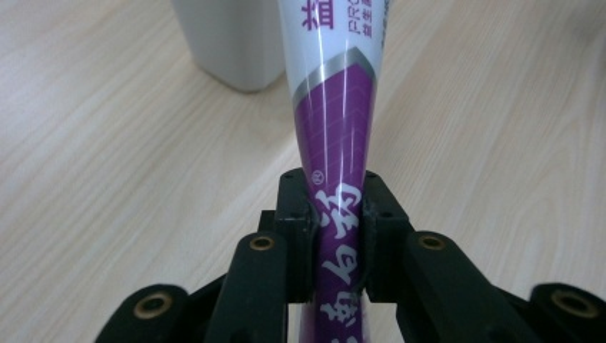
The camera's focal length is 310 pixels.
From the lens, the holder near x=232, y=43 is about 0.183 metres away.
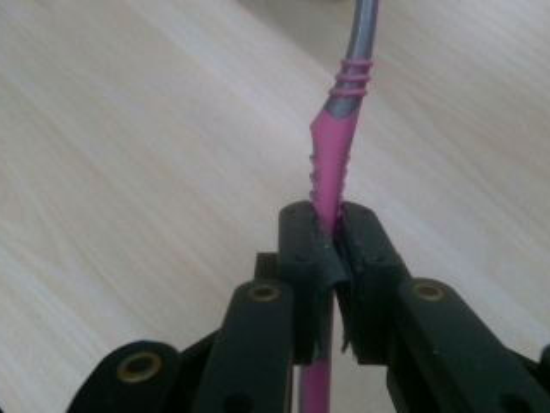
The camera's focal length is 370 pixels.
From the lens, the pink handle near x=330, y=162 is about 0.085 metres away.
